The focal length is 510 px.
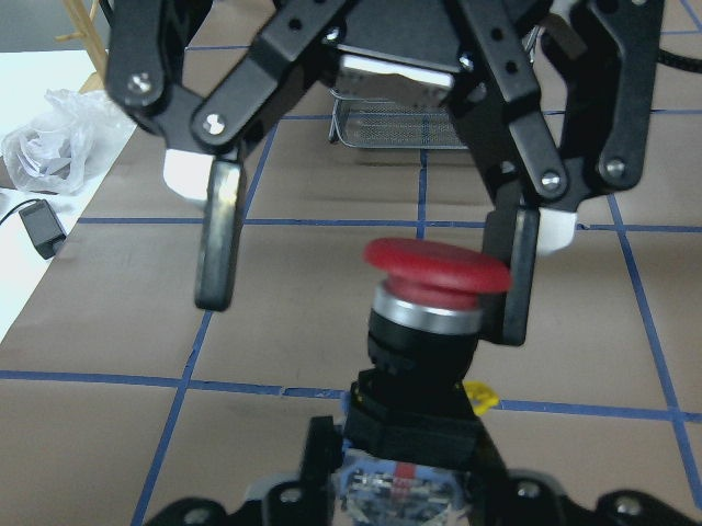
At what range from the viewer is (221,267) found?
138 millimetres

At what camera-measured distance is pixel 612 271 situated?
1.887ft

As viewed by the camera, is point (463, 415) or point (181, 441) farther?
point (181, 441)

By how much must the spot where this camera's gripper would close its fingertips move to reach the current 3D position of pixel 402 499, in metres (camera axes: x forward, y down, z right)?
(-0.026, 0.005, 0.000)

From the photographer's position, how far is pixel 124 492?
0.466 m

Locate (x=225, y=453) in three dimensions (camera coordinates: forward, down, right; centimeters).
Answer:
(48.1, 17.8, -12.2)

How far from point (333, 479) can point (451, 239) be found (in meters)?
0.513

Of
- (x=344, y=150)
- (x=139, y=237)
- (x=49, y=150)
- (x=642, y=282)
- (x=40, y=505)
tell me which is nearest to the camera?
(x=40, y=505)

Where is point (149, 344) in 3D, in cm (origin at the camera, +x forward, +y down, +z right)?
(56.8, 8.9, -22.8)

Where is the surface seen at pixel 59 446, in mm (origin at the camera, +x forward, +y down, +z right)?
(500, 179, -290)

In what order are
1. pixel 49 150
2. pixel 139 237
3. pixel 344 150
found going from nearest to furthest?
pixel 139 237, pixel 344 150, pixel 49 150

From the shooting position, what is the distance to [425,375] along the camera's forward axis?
0.132 metres

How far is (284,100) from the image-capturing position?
139 mm

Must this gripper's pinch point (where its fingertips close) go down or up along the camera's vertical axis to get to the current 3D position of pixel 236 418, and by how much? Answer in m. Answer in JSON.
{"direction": "down", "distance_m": 0.094}

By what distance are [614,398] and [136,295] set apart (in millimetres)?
535

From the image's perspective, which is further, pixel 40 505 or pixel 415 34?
pixel 40 505

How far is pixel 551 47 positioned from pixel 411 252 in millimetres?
81

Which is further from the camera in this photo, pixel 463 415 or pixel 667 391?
pixel 667 391

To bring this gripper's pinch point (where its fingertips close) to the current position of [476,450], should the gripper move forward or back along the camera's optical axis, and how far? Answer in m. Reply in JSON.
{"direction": "back", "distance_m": 0.027}

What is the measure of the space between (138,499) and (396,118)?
23.56 inches

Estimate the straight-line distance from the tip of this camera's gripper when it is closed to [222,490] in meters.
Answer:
0.358

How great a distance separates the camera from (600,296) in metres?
0.555

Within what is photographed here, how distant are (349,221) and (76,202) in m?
0.463

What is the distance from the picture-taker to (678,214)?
620 millimetres

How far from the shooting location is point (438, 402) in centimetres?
13.4

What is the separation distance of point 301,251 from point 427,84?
50.4 cm

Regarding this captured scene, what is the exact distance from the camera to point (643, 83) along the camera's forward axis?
140 millimetres
